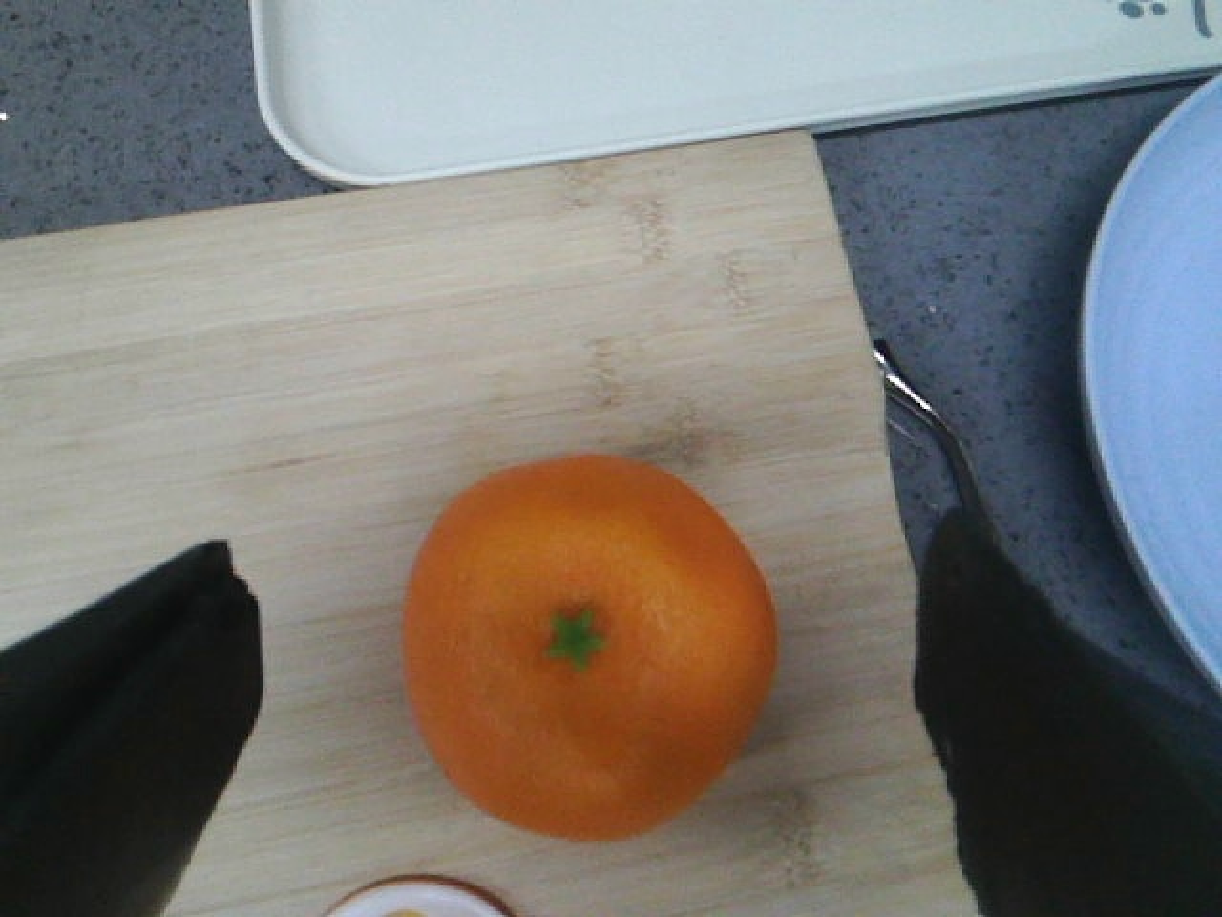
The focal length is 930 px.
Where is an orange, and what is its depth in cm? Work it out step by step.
Pixel: (592, 621)
Endpoints: (589, 455), (589, 837)
Apparent span = 837 - 455 = 382 px
Real span: about 7.0 cm
Distance = focal length * real span / apparent span = 930 * 7.0 / 382 = 17.0 cm
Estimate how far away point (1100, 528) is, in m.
0.252
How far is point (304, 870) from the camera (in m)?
0.205
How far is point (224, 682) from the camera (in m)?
0.092
